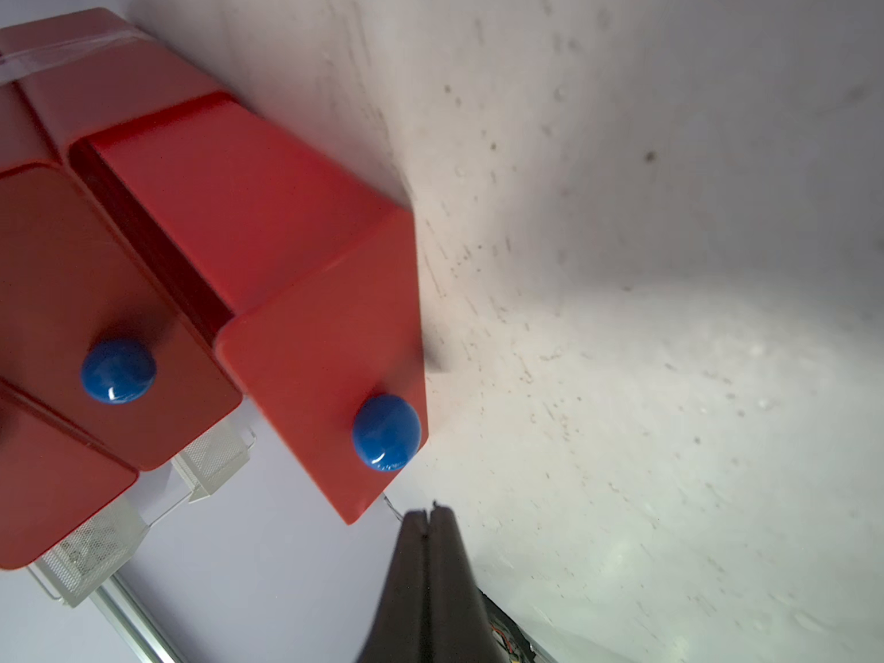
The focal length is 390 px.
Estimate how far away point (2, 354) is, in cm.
16.5
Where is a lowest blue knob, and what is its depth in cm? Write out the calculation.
Position in the image: (119, 365)
Edge pixels: (114, 340), (122, 403)
Size in pixels = sqrt((122 - 114)^2 + (403 - 340)^2) = 64 px
Physical size ≈ 2.9 cm
Depth = focal length * physical size / size in pixels = 390 * 2.9 / 64 = 17.7 cm
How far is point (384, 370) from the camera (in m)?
0.167
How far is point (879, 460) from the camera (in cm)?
6.3
